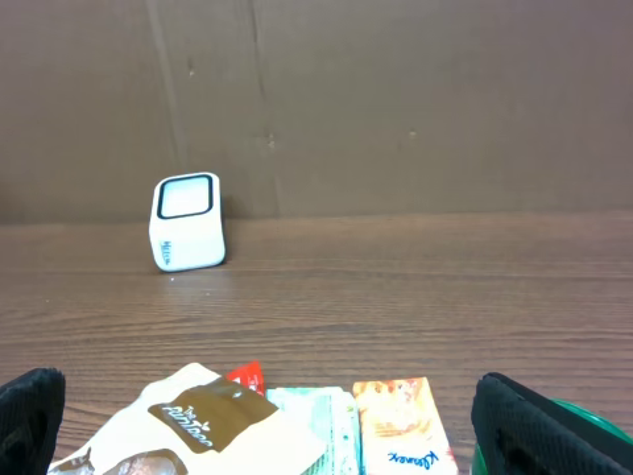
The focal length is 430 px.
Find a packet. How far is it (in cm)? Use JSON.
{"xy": [404, 437], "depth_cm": 25.8}
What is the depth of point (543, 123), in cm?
50.8
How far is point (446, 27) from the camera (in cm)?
49.0
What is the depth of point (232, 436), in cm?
25.9
